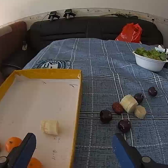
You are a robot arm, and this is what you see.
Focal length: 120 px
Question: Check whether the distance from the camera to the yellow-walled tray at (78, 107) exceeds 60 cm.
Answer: No.

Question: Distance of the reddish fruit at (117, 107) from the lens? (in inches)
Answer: About 10.8 in.

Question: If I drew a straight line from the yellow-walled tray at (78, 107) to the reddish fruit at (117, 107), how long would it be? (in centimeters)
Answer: About 9.7 cm.

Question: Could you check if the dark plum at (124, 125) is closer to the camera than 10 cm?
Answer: No.

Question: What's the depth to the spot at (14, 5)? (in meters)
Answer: About 1.474 m.

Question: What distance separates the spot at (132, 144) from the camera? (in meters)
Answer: About 0.208 m.

